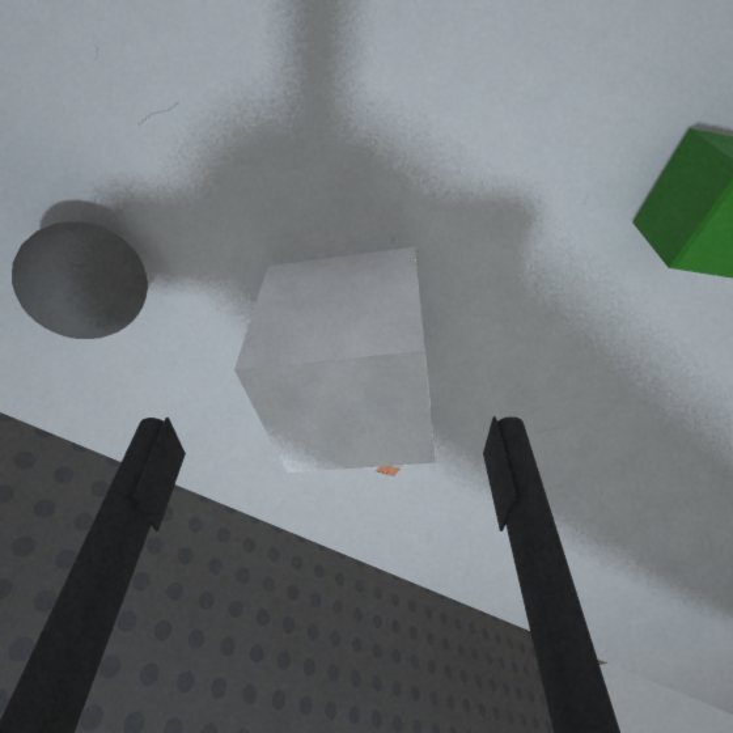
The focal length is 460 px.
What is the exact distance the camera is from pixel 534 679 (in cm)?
98.4

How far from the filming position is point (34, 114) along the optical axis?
0.151 metres

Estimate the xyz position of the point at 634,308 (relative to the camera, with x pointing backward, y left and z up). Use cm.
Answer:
(-19.9, -11.6, 2.5)

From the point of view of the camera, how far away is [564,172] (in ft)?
0.523

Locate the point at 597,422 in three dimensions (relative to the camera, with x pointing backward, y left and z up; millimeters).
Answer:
(-254, -127, -31)

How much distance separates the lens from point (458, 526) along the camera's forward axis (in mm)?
345

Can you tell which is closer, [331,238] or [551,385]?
[331,238]

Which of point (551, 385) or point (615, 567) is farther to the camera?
point (615, 567)

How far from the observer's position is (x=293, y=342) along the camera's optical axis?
15.1cm

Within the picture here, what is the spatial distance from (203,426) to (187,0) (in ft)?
0.654

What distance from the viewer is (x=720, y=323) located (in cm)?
20.4

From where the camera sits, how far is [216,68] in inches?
5.53

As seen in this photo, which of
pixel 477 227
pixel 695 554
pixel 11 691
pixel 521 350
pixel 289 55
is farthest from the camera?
pixel 11 691

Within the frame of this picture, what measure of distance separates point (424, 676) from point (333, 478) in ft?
2.205

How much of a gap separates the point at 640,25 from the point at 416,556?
36.2cm

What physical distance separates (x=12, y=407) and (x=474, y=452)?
26.7 cm

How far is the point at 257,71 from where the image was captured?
0.462 feet
